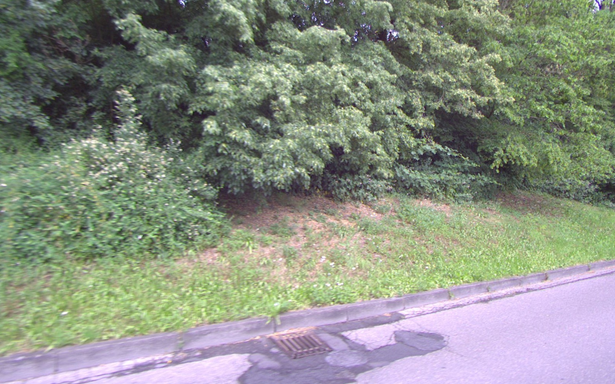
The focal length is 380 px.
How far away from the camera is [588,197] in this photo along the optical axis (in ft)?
60.8

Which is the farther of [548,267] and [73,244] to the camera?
[548,267]

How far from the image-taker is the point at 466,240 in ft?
27.8

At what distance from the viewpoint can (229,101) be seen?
5.79 metres

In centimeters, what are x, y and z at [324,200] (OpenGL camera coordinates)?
(40, -20, -893)

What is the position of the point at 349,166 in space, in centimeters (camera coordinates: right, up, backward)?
(90, 51, -809)

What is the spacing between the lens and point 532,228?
34.8ft

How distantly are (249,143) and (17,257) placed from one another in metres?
3.29

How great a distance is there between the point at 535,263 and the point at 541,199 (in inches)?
368

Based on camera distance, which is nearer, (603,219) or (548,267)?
(548,267)

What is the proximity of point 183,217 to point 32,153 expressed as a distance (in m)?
2.91

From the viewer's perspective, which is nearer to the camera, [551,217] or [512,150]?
[512,150]

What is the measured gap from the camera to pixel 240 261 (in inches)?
221

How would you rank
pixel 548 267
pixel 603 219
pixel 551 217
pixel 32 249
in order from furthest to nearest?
1. pixel 603 219
2. pixel 551 217
3. pixel 548 267
4. pixel 32 249

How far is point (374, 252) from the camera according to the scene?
681cm

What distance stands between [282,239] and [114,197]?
2.64 metres

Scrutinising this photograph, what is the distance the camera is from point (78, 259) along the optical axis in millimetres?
4798

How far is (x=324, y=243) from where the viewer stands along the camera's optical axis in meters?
6.58

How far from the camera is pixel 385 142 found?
938cm

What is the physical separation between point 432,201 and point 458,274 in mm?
4822

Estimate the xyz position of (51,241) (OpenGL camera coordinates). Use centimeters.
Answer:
(-320, -60, -478)

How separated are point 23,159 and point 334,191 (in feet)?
19.5

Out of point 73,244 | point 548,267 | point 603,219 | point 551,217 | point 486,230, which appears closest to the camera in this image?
point 73,244
